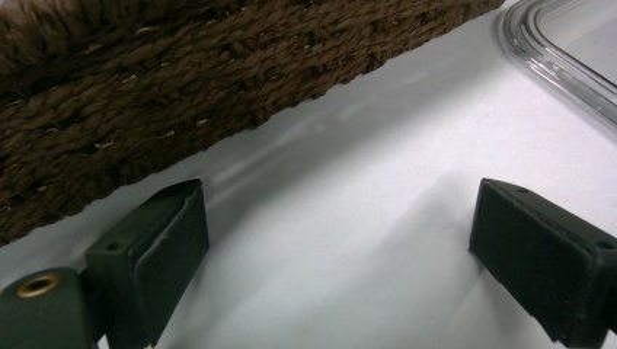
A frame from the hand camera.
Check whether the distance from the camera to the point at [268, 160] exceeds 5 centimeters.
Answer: Yes.
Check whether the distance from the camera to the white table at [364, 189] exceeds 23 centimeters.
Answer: No.
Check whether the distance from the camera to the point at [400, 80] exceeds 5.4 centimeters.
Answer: Yes.
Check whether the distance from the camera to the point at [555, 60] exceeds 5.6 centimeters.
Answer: Yes.
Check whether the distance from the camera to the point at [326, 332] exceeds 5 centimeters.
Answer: Yes.
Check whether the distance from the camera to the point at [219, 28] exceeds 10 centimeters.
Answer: No.
